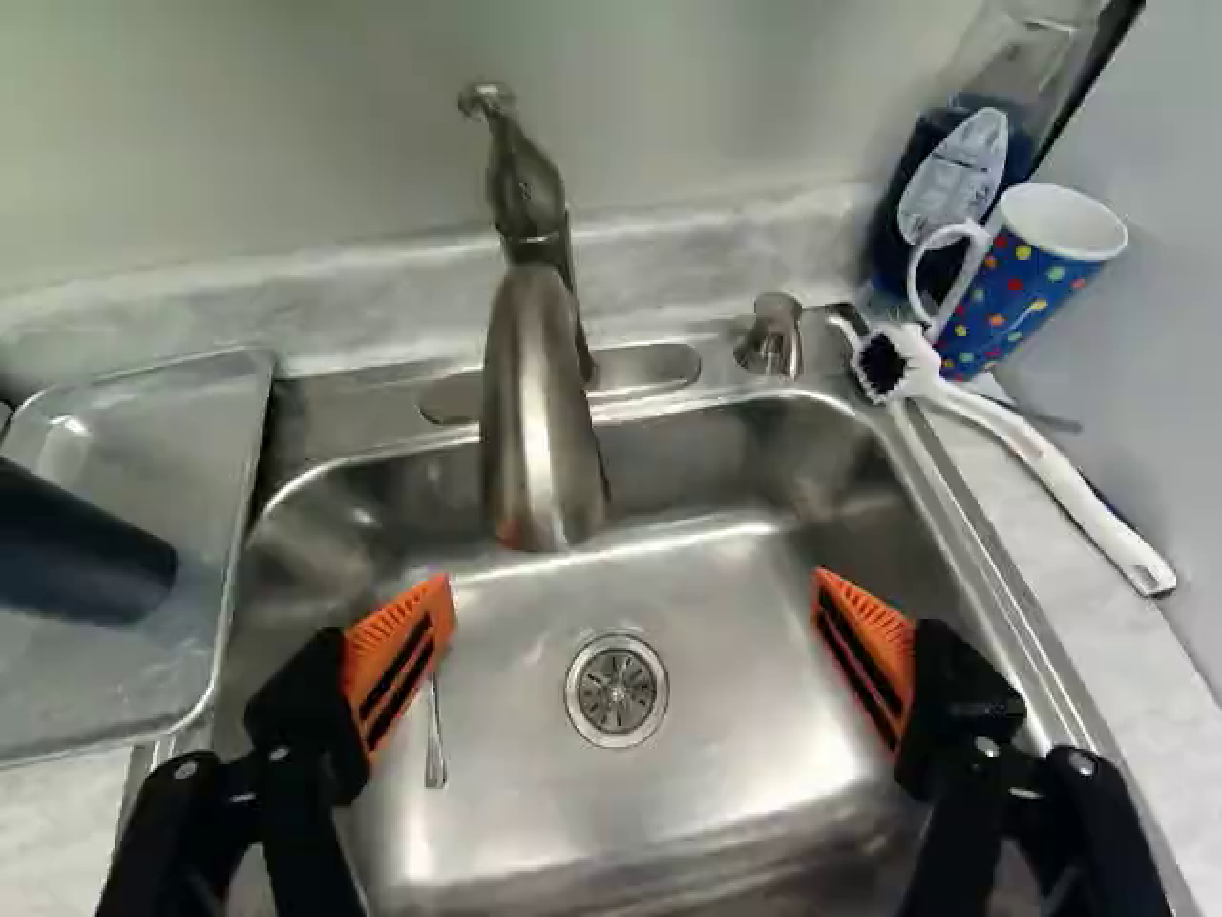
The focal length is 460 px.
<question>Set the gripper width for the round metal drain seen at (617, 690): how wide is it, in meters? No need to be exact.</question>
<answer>My estimate is 0.11 m.</answer>
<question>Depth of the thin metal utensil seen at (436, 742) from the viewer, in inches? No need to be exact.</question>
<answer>The depth is 19 in.</answer>
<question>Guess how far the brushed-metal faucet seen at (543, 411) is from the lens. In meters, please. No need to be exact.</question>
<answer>It's roughly 0.17 m from the lens.</answer>
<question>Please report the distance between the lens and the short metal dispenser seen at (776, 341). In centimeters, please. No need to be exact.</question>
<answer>42 cm, roughly.</answer>
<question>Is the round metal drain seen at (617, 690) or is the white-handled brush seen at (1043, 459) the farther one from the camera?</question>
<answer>The round metal drain is further away.</answer>
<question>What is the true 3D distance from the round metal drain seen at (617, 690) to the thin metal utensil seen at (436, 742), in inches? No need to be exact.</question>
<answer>My estimate is 8 in.</answer>
